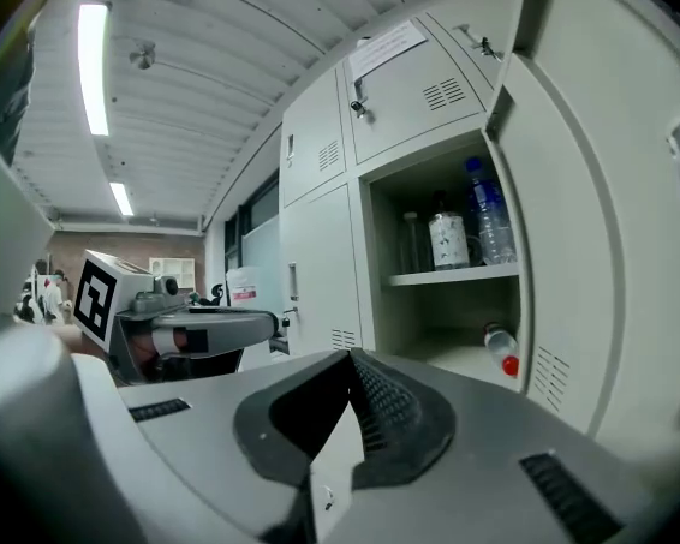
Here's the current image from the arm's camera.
point (292, 296) or point (343, 247) farther away:
point (292, 296)
estimated depth of point (362, 303) (cm):
34.7
lens-to-point (424, 262) distance (cm):
47.3
